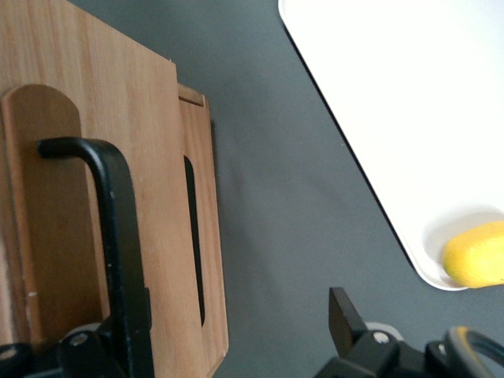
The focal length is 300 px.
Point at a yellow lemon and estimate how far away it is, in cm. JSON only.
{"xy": [473, 255], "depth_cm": 27.7}
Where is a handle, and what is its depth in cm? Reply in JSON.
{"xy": [130, 306], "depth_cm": 11.0}
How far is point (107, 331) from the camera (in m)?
0.107
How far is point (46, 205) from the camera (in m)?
0.123
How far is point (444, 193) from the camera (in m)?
0.317
